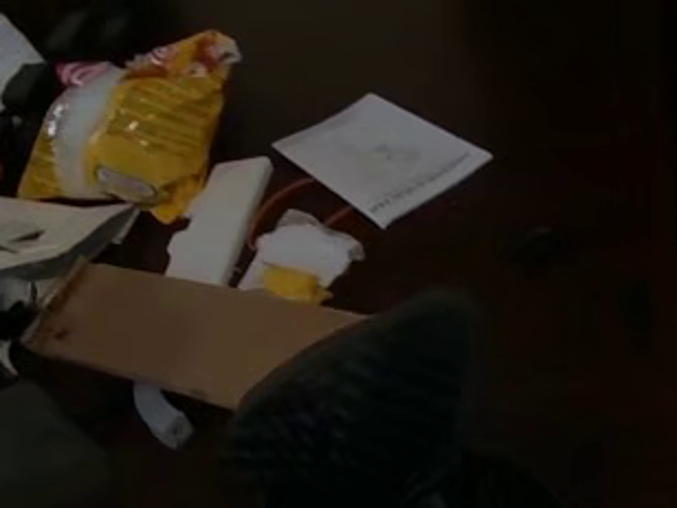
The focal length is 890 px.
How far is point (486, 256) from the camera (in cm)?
30.4
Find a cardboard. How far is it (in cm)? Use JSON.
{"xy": [181, 335], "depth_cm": 29.2}
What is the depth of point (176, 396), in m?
0.291
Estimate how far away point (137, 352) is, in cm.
29.2
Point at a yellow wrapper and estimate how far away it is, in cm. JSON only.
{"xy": [148, 152], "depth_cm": 37.1}
